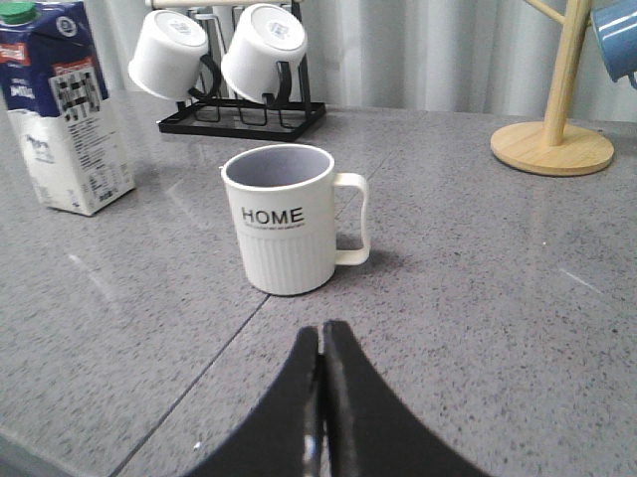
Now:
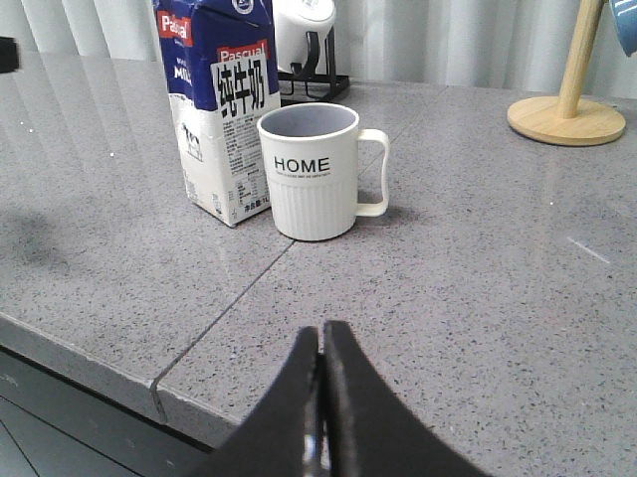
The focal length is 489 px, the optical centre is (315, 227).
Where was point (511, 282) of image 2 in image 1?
[508, 341]
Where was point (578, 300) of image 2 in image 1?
[583, 361]
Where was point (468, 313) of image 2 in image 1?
[463, 381]
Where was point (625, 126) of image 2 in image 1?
[614, 153]
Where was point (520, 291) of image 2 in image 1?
[518, 352]
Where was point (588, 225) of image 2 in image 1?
[585, 268]
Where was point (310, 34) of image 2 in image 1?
[280, 64]
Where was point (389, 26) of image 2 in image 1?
[366, 51]
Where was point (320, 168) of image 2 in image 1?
[293, 219]
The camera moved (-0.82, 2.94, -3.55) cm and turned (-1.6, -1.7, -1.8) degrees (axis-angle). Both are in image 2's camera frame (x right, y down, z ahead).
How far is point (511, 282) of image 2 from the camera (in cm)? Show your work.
Same point in image 1: (508, 341)
Lens distortion: small
With the camera's turn undone = (508, 341) rotated by (1.6, 1.7, 1.8) degrees = (520, 334)
Shift in y = 334 - 282 = 52 px
Pixels from centre = 334 - 227 = 107 px
Depth = (focal length * move down - pixels from centre * move ahead) / shift = (489 * 2.94 - 107 * (-3.55)) / 52 = (1437.66 - (-379.85)) / 52 = 1817.51 / 52 = 35.0 cm
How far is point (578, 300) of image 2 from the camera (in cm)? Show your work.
Same point in image 1: (583, 361)
Lens distortion: small
With the camera's turn undone = (583, 361) rotated by (1.6, 1.7, 1.8) degrees = (596, 357)
Shift in y = 357 - 300 = 57 px
Pixels from centre = 357 - 227 = 130 px
Depth = (focal length * move down - pixels from centre * move ahead) / shift = (489 * 2.94 - 130 * (-3.55)) / 57 = (1437.66 - (-461.5)) / 57 = 1899.16 / 57 = 33.3 cm
